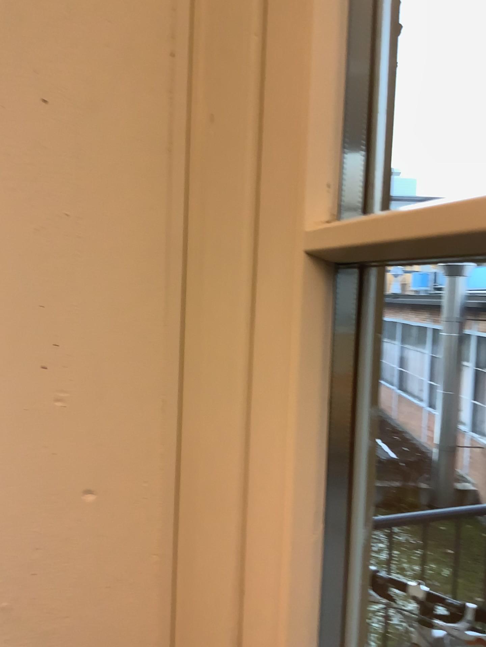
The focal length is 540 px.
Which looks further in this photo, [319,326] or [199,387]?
[199,387]

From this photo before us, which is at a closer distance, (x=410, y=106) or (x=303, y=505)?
(x=303, y=505)

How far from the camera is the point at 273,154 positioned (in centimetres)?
45

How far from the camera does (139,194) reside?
603 mm

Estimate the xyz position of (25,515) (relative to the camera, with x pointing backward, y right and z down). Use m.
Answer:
(-0.57, -0.23, 0.21)

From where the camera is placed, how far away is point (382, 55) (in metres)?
0.57

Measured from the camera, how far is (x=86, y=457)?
593 mm

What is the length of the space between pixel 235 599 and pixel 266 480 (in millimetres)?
128

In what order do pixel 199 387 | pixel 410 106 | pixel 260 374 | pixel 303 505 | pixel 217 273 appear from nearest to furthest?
pixel 303 505 → pixel 260 374 → pixel 217 273 → pixel 199 387 → pixel 410 106

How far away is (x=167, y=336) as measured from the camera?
2.04ft

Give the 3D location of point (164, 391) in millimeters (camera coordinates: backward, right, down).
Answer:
(-625, -90, 87)

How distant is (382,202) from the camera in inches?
18.9

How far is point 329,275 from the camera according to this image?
40 centimetres

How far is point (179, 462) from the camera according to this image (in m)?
0.62

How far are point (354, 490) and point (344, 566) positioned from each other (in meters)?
0.06

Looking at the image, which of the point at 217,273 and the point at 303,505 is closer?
the point at 303,505

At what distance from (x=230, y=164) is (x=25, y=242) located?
0.75 ft

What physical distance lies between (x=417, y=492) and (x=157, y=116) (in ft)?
2.04

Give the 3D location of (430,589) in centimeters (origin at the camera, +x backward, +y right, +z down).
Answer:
(-80, 28, 40)

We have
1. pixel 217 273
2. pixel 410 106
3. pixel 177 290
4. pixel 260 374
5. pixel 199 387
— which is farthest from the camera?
pixel 410 106

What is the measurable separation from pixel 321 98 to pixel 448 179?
45cm

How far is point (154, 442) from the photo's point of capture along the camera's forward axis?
62cm

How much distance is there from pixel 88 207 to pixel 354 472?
0.38 m
